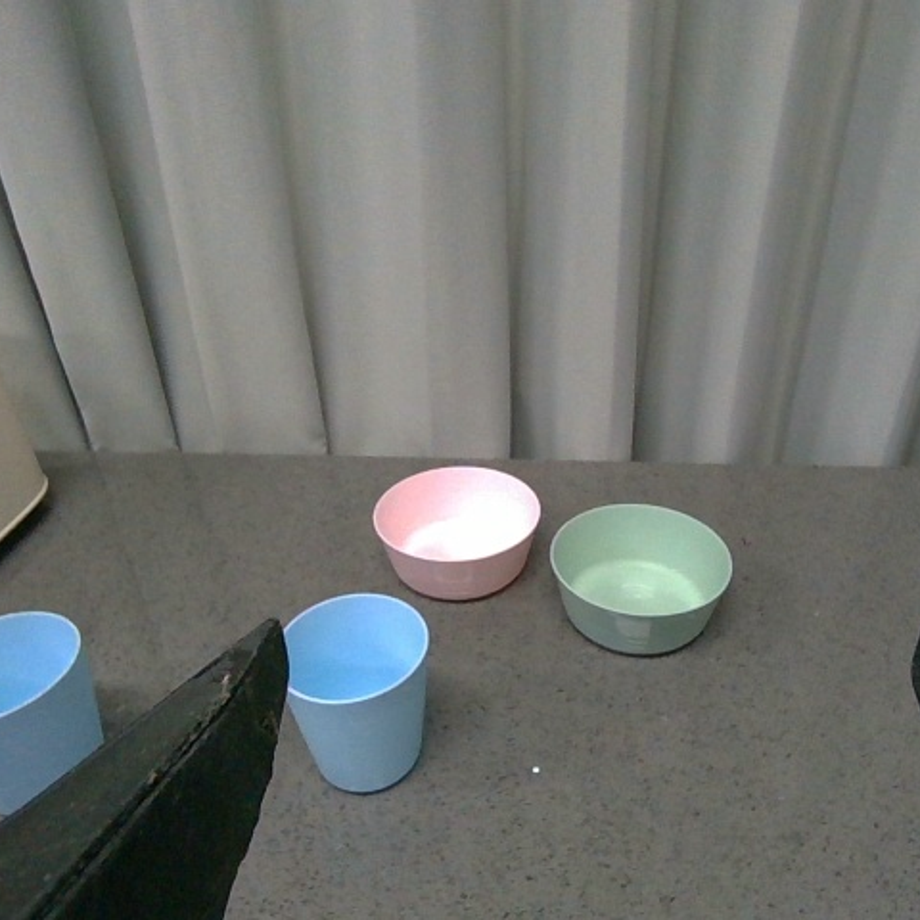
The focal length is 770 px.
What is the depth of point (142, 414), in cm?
69.5
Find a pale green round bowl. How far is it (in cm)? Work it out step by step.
Position in the image: (643, 570)
Opposite edges: (558, 579), (729, 579)
Size in pixels = 729 - 558 = 171 px
Real size ≈ 11.4 cm
Depth = focal length · real size / size in pixels = 770 · 11.4 / 171 = 51.3 cm
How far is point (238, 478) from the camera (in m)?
0.678
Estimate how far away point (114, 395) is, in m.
0.681
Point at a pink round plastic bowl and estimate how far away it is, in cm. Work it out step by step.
Position in the image: (455, 526)
Opposite edges: (378, 532), (531, 532)
Size in pixels = 531 - 378 = 153 px
Real size ≈ 11.2 cm
Depth = focal length · real size / size in pixels = 770 · 11.2 / 153 = 56.4 cm
